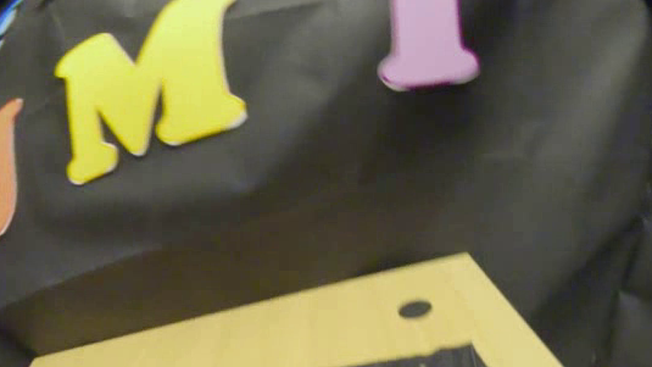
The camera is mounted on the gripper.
### point (472, 284) vs point (445, 340), which is further away
[A] point (472, 284) [B] point (445, 340)
A

### At what distance from the camera does point (339, 302) appear?
[A] 61.9 cm [B] 119.9 cm
A

### Estimate the camera's range to point (627, 206).
[A] 285.6 cm [B] 60.8 cm [C] 131.7 cm
B

### In this picture, how far from the camera is point (531, 304)?
[A] 145.6 cm [B] 313.9 cm [C] 676.7 cm [D] 67.6 cm
D

